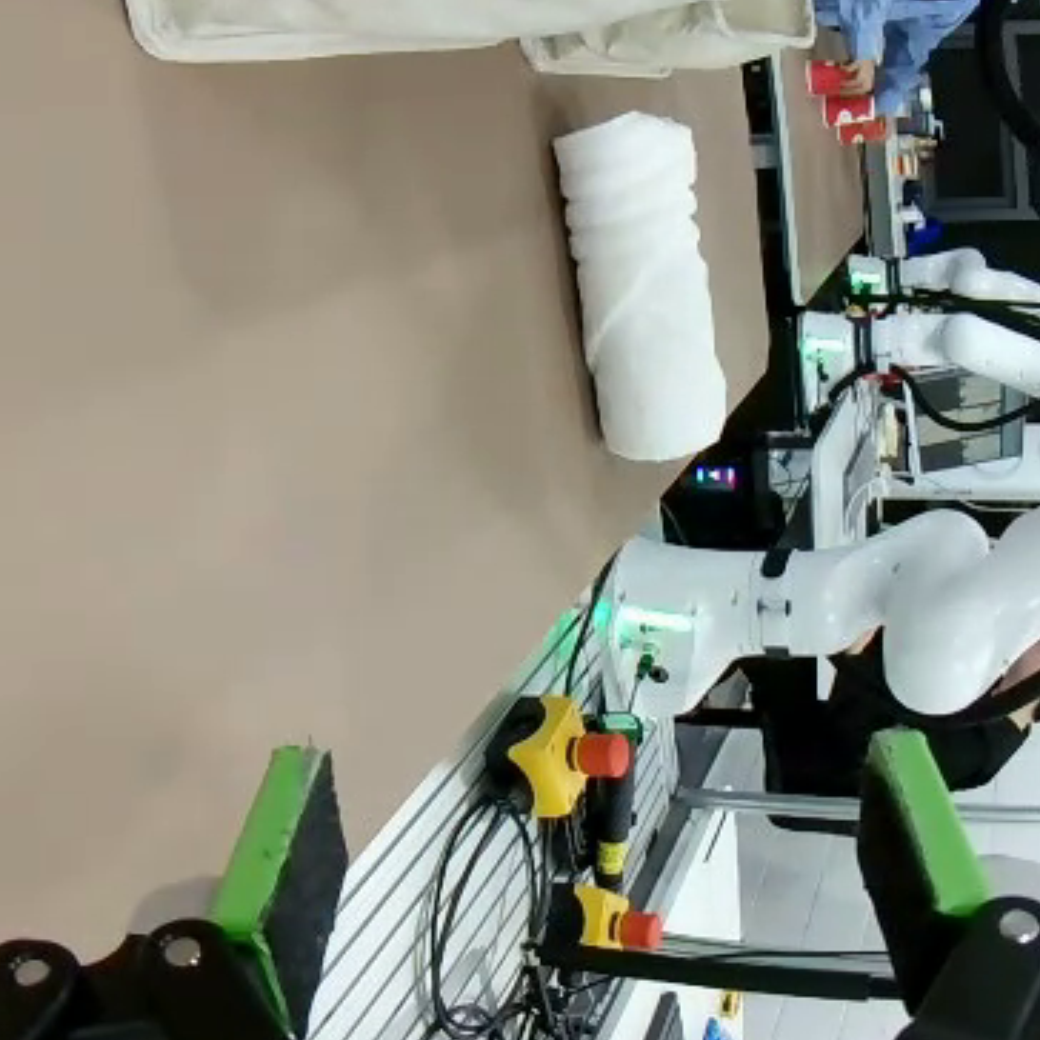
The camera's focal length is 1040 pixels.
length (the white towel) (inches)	8.2
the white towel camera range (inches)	23.4
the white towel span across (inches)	3.2
